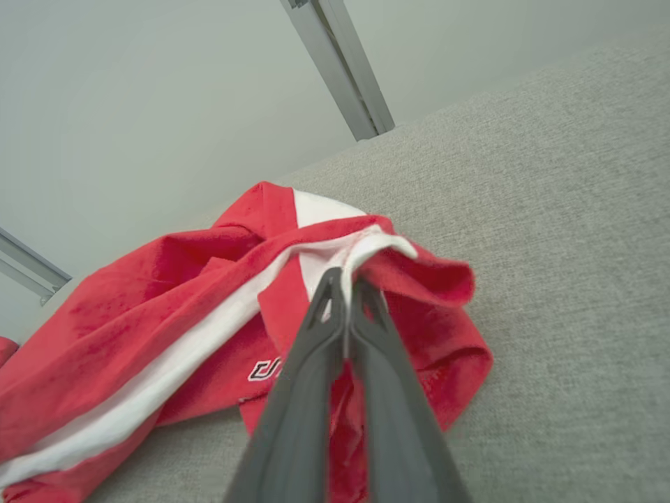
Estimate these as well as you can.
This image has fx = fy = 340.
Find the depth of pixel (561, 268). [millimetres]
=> Approximately 130 millimetres.
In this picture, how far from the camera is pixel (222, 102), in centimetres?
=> About 57.9 centimetres.
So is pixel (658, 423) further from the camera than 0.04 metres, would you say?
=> yes
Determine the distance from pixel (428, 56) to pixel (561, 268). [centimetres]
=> The distance is about 46.9 centimetres.
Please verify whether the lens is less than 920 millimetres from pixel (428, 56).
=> yes
